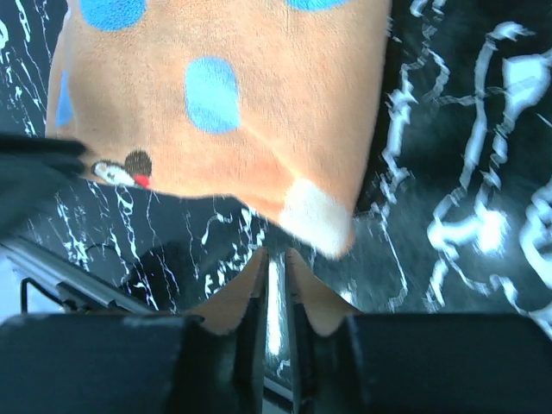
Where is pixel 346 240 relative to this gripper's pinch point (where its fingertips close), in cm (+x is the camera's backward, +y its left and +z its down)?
(-2.5, -3.6, -0.4)

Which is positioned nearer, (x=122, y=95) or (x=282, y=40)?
(x=282, y=40)

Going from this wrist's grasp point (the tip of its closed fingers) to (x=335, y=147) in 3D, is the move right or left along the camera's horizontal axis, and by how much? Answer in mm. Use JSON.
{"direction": "right", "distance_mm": 28}

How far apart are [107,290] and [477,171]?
44.2 cm

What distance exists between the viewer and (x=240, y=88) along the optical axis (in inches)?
6.94

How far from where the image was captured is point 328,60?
146 mm

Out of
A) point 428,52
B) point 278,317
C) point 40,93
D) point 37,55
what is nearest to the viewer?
point 428,52

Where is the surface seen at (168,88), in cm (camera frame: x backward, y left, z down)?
(-20.0, 6.6, -7.3)

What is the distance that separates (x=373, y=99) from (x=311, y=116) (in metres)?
0.029

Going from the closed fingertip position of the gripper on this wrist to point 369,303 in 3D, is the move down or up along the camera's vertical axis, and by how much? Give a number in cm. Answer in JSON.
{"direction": "down", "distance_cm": 4.0}

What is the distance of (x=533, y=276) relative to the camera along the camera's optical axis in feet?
0.513

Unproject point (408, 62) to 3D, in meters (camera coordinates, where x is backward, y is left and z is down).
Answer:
(-0.150, -0.058, -0.066)

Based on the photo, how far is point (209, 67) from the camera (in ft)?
0.603

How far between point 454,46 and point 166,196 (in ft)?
0.763

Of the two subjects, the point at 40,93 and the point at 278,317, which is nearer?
the point at 278,317

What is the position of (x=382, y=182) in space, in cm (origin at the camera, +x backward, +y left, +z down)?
(-17.9, -5.5, -1.5)

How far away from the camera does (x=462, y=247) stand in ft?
0.555

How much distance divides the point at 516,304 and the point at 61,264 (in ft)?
1.810

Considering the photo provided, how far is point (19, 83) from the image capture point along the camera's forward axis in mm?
351

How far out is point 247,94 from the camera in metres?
0.175

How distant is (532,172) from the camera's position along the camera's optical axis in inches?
5.55

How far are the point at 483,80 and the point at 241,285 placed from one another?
5.00 inches

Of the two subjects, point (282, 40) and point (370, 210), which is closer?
point (282, 40)

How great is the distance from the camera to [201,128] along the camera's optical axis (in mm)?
197

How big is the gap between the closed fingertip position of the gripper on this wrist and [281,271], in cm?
10.0

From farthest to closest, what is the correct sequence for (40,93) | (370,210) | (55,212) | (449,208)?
1. (55,212)
2. (40,93)
3. (370,210)
4. (449,208)

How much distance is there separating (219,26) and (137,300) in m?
0.335
